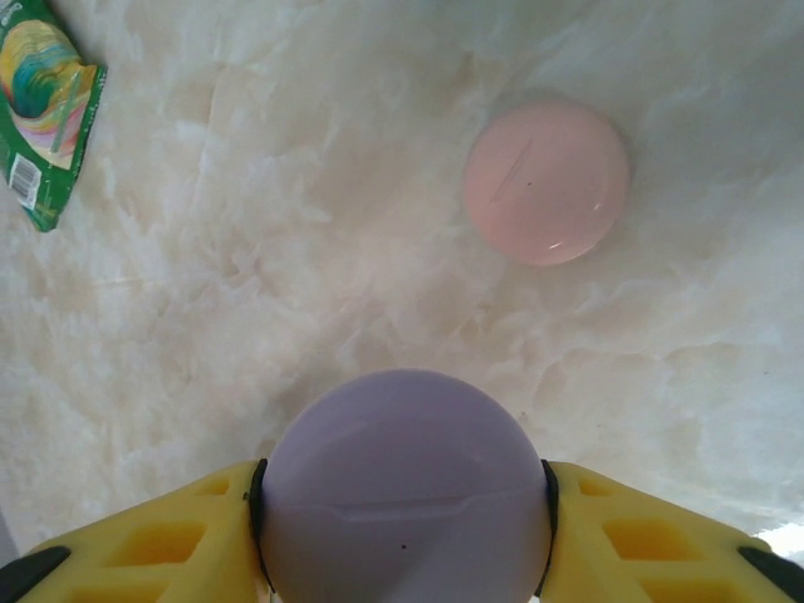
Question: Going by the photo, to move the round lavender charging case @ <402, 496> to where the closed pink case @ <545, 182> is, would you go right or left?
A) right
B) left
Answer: A) right

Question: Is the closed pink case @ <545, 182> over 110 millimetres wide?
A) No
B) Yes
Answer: A) No

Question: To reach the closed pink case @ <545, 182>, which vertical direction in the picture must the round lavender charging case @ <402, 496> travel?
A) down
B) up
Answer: B) up

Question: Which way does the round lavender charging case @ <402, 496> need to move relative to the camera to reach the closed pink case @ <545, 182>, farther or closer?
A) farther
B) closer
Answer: A) farther

